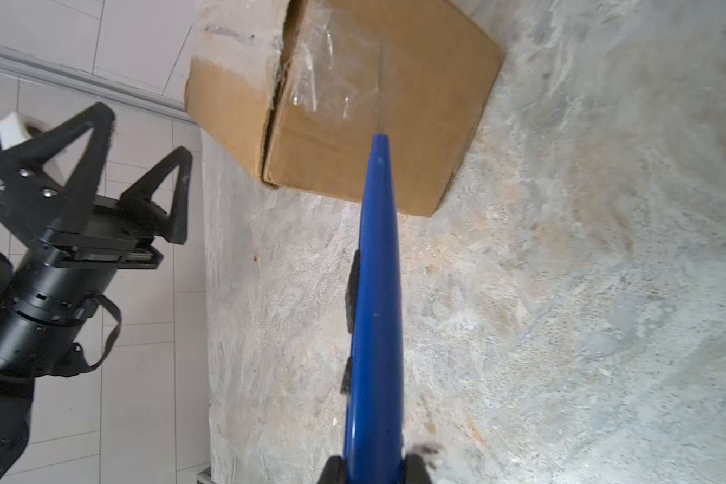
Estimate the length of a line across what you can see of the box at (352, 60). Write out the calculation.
Real size ≈ 22.8 cm
Edges: (195, 27), (490, 89)
Size in pixels = √((490 - 195)² + (89 - 27)²) = 301 px
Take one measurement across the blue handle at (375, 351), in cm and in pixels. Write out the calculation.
Real size ≈ 1.3 cm
Edges: (351, 351), (402, 351)
Size in pixels = 402 - 351 = 51 px
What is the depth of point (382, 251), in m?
0.102
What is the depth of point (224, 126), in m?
0.248
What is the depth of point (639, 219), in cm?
20.2
